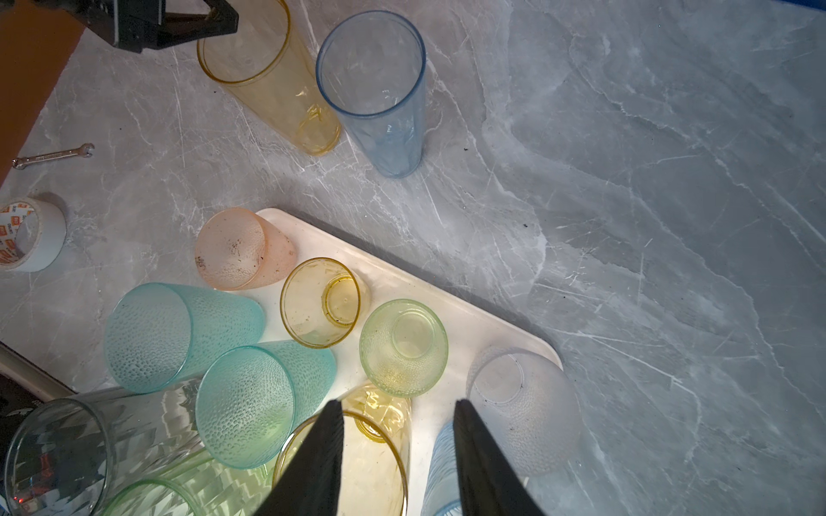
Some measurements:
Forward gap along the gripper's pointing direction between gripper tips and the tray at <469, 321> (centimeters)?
17.9
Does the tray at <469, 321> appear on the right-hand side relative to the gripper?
Yes
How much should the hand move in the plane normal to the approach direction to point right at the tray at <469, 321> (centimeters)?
7.3 right / 11.4 down
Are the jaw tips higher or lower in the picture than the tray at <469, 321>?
Lower
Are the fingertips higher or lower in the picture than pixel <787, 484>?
Higher
